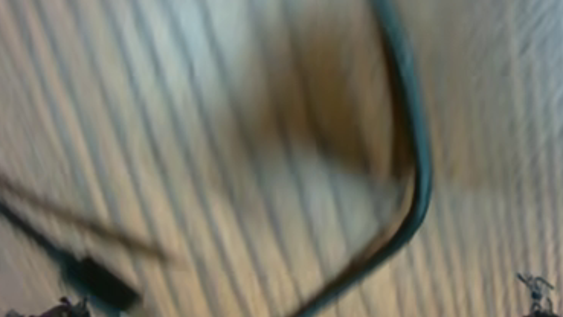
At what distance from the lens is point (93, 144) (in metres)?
0.147

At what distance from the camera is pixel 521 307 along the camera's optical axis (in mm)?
144

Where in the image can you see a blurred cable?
(414, 110)

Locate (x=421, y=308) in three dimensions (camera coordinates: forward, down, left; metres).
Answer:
(0.151, 0.046, -0.044)

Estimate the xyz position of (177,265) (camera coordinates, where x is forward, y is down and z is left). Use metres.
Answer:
(0.160, 0.034, 0.033)

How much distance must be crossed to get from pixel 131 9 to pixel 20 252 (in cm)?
9.3

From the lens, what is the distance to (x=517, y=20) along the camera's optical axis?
113mm

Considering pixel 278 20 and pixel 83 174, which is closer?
pixel 278 20

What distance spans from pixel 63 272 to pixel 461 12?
0.147 metres

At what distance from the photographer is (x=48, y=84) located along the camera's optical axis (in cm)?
14.2

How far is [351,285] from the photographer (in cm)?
15.1

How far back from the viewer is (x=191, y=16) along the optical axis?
127 millimetres

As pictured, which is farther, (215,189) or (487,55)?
(215,189)

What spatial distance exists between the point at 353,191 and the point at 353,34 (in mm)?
44

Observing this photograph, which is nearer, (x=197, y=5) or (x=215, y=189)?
(x=197, y=5)

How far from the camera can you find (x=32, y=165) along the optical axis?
154 millimetres

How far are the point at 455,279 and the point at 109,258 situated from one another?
0.357ft

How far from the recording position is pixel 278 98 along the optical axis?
0.131 meters
